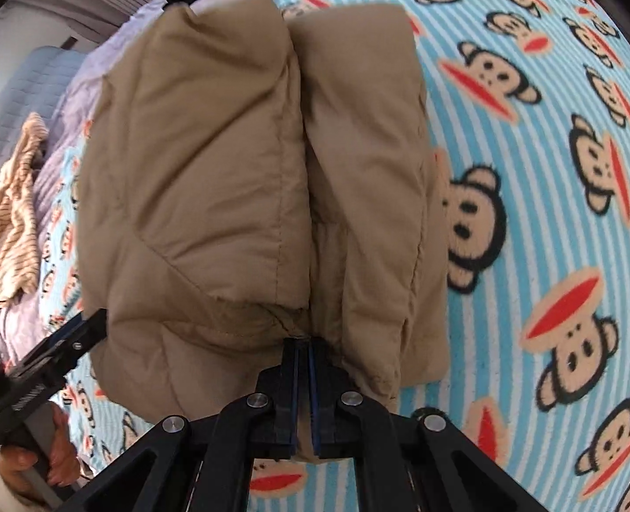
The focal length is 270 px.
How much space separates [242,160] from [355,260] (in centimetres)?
5.8

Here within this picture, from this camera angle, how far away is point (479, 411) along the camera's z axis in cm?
11.4

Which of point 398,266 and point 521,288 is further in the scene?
point 521,288

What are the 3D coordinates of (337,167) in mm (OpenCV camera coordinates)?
(9, -33, 96)

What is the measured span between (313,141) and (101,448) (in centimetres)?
50.5

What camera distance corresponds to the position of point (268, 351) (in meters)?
0.106

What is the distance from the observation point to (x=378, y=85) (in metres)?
0.095

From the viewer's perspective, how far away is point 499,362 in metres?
0.118

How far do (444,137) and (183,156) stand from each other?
6.22 inches

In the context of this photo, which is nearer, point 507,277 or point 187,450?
point 187,450

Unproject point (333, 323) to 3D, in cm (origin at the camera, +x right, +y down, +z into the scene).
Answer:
(0.7, 2.6, 10.3)

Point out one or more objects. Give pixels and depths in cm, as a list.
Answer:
- jacket (227,167): 9.9 cm

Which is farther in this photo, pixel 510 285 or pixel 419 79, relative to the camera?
pixel 510 285

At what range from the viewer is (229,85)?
0.104m

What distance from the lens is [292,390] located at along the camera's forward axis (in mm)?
80

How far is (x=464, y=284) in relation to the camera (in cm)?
13.7

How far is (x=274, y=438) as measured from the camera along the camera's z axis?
0.201 feet

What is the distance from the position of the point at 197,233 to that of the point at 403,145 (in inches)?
3.35
